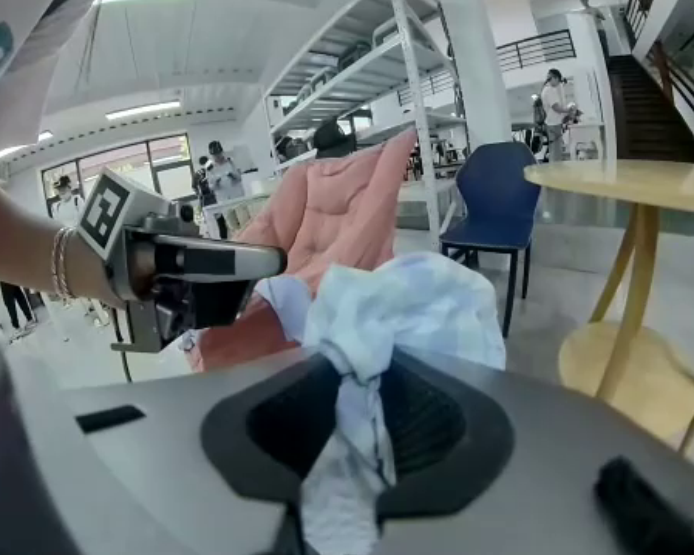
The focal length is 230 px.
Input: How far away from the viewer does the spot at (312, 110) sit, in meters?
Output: 1.733
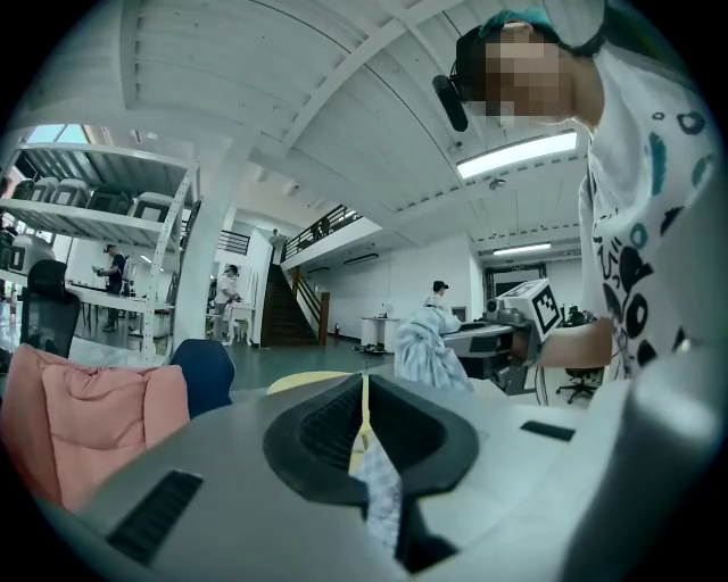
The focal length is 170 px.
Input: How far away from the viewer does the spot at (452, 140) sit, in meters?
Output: 1.356
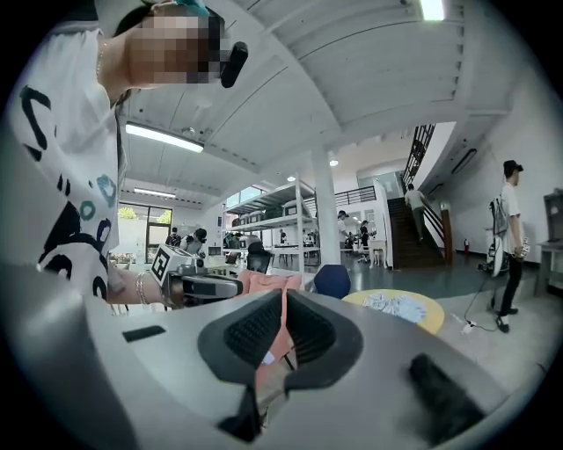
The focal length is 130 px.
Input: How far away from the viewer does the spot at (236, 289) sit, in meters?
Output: 0.207
